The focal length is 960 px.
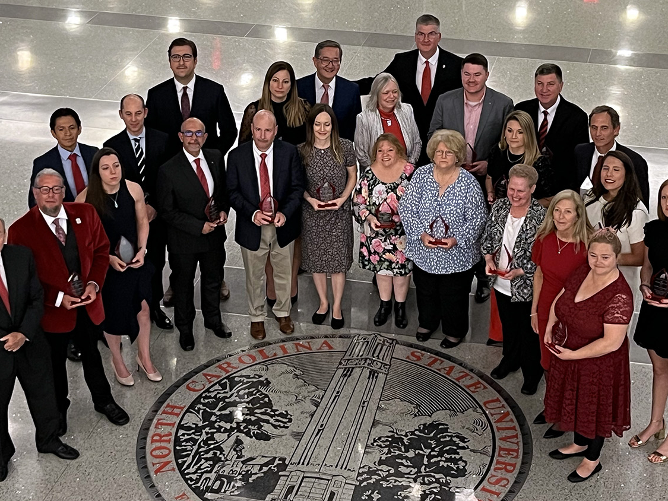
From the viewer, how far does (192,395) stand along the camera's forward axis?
604 centimetres

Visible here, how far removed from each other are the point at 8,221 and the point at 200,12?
20.2 feet

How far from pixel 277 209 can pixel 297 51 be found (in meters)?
6.02

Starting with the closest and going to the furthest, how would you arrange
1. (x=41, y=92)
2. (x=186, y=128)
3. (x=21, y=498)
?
(x=21, y=498) → (x=186, y=128) → (x=41, y=92)

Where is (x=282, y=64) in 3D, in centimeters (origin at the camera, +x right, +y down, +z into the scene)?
(-36, -128, 664)

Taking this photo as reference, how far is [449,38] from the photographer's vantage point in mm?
12608

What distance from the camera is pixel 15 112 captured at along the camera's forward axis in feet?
33.9

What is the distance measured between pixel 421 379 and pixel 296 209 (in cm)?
140

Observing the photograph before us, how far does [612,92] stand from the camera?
35.6 feet

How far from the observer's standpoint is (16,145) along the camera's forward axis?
31.4 ft

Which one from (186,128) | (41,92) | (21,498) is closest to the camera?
(21,498)

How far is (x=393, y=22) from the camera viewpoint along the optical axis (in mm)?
13031

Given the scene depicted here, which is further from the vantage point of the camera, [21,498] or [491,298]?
[491,298]

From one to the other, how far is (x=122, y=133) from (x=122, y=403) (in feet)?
5.77

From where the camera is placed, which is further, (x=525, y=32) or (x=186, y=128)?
(x=525, y=32)

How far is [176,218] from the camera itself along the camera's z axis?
6216mm

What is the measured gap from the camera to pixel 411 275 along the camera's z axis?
285 inches

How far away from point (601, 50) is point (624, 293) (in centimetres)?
799

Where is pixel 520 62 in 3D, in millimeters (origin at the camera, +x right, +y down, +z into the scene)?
(2279, -2305, 11771)

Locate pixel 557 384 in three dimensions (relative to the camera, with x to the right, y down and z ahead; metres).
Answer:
(1.20, 0.72, 5.19)

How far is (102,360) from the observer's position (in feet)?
20.8

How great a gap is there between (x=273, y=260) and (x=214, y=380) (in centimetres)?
96
